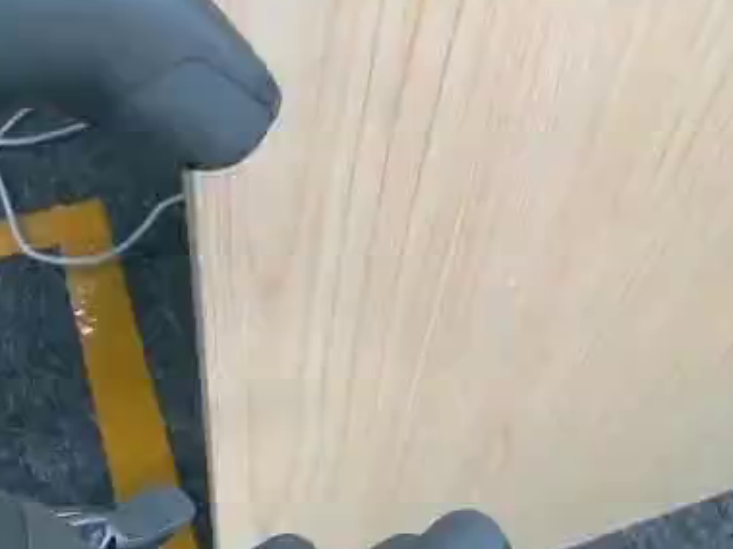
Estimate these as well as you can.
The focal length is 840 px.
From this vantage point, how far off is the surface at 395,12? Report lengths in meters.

Somewhere near 0.273 m.

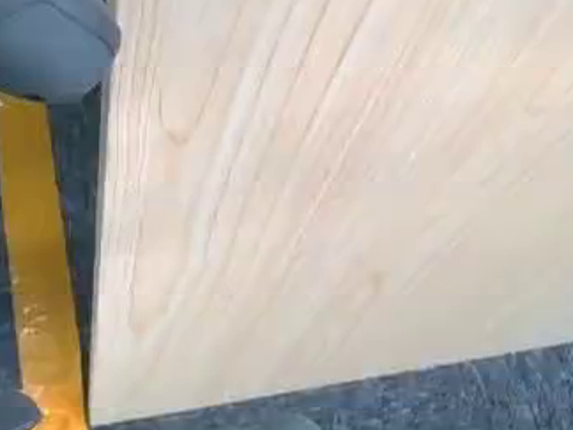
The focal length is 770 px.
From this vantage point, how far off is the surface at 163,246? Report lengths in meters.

Somewhere near 0.426 m.

